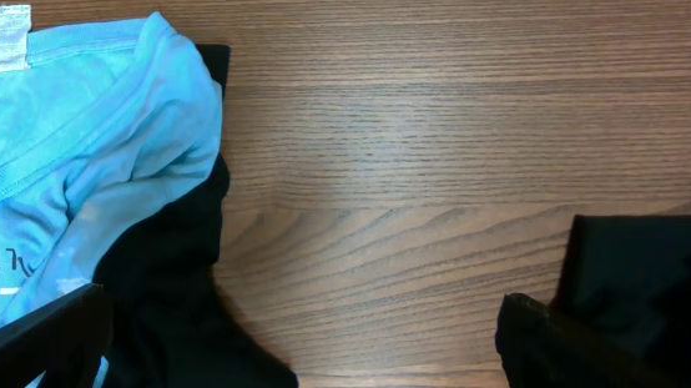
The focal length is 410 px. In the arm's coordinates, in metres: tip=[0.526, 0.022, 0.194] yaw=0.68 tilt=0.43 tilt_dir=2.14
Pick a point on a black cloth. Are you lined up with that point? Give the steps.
Black cloth: pixel (631, 287)
Where the gripper would land: (292, 204)
Gap right in the image ≈ 0.245 m
Gap up in the image ≈ -0.058 m
Image right, in the arm's axes = (cos(yaw), sin(yaw)) = (cos(0.68), sin(0.68)) = (0.778, 0.629)
Image up, in the arm's axes = (-sin(yaw), cos(yaw)) = (-0.629, 0.778)
Move = gap right × image right + gap up × image up = 0.245 × (0.778, 0.629) + (-0.058) × (-0.629, 0.778) = (0.227, 0.109) m
New position = tip + move = (0.526, 0.022) + (0.227, 0.109) = (0.753, 0.131) m
Distance to move = √(0.227² + 0.109²) = 0.252 m
Lined up (within 0.02 m)? 0.252 ≥ 0.02, so no
